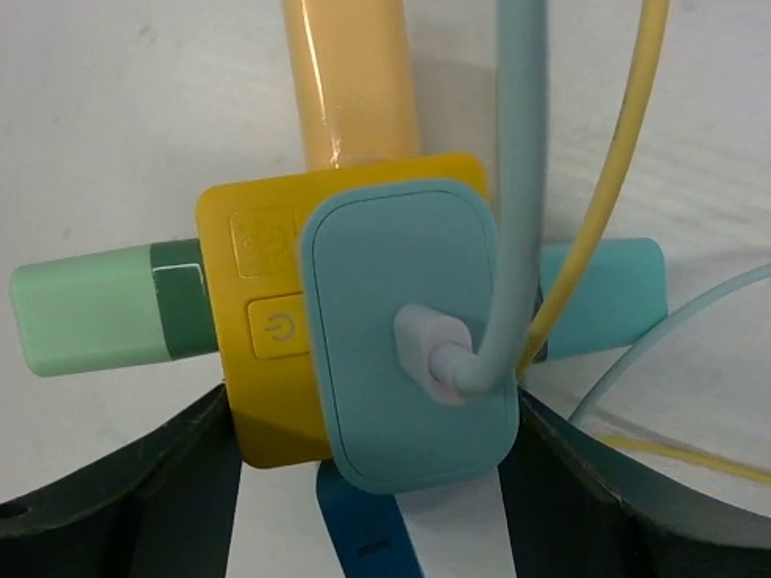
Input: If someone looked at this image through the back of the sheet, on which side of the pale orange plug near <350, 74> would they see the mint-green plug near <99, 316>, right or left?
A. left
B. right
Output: B
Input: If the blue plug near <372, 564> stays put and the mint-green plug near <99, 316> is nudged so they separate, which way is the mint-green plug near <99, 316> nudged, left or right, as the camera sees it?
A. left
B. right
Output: A
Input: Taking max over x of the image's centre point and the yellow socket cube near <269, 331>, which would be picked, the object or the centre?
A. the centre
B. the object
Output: A
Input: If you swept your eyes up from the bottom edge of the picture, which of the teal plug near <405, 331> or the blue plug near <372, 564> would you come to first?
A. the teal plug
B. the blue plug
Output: B
